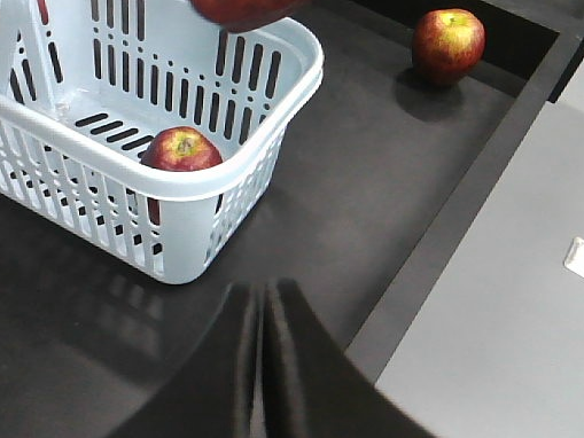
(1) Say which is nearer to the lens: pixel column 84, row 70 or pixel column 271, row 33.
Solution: Pixel column 271, row 33.
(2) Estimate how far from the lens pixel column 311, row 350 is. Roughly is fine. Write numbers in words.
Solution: Eighty-nine millimetres.
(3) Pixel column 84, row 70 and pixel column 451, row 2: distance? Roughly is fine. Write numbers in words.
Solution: Four hundred forty-one millimetres.
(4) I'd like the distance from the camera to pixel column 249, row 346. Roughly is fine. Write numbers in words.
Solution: Ninety millimetres.
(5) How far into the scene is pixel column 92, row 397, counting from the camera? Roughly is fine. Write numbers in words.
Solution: Three hundred eighty-five millimetres.
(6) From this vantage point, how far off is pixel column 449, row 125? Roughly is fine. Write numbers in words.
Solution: Six hundred eighteen millimetres.
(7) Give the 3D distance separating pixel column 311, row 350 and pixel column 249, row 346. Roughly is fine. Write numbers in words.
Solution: Ten millimetres.
